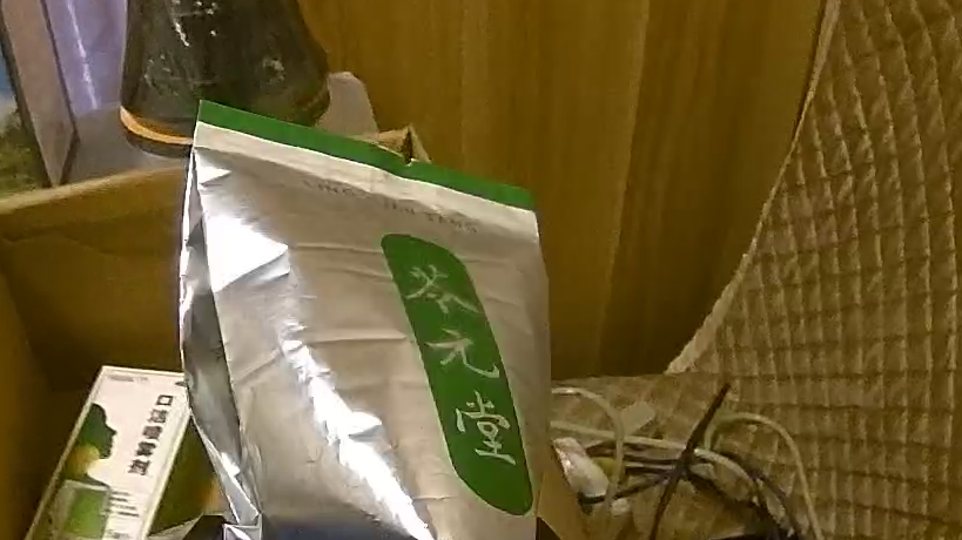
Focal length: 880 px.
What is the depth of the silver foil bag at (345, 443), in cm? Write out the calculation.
Actual size: about 5.0 cm
Endpoints: (205, 439), (543, 451)
Size in the image = sqrt((543 - 205)^2 + (451 - 439)^2) = 338 px
Distance from the camera = focal length * actual size / size in the image = 880 * 5.0 / 338 = 13.0 cm
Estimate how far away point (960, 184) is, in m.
0.531
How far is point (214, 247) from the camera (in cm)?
14.1
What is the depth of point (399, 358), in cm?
12.7
